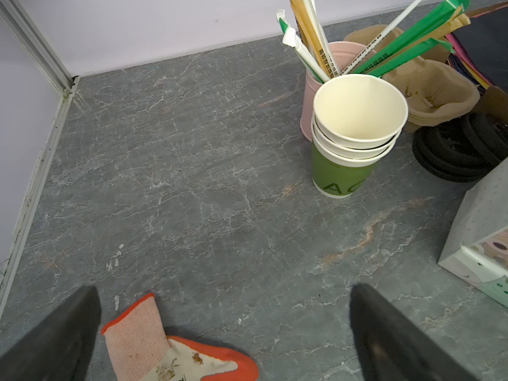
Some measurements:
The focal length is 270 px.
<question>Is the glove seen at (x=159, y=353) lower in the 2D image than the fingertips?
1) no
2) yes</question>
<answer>2</answer>
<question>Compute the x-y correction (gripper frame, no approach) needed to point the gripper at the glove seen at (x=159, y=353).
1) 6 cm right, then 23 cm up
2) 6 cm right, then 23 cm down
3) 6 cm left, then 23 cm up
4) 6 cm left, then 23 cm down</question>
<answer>4</answer>
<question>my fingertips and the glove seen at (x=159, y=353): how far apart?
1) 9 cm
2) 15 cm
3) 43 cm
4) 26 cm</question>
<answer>4</answer>
